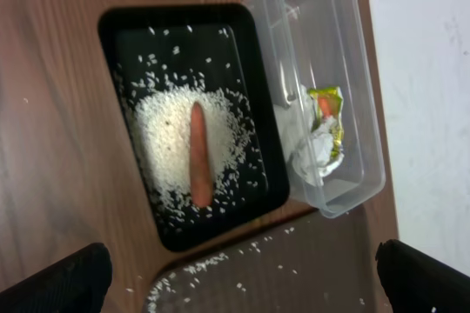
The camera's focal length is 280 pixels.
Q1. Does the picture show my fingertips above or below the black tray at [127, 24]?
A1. Below.

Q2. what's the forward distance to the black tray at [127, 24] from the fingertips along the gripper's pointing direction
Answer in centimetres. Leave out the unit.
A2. 27.4

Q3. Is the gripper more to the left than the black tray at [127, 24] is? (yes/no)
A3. No.

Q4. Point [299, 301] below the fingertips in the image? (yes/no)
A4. Yes.

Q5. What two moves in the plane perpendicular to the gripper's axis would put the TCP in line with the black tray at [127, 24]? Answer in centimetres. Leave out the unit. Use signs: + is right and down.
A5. -12.8, -6.7

